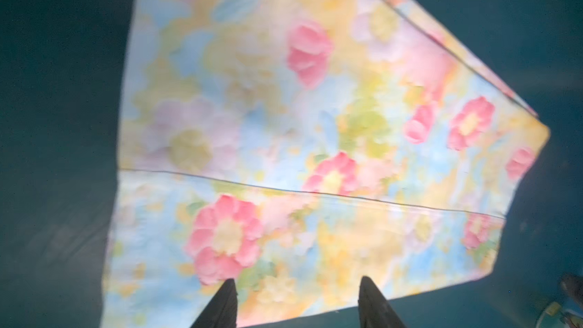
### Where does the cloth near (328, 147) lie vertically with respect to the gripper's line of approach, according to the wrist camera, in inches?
up by 0.3 inches

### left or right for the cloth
right

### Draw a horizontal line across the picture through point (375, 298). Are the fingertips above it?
yes

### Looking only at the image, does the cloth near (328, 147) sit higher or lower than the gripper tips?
higher

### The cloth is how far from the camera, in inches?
roughly 6.7 inches

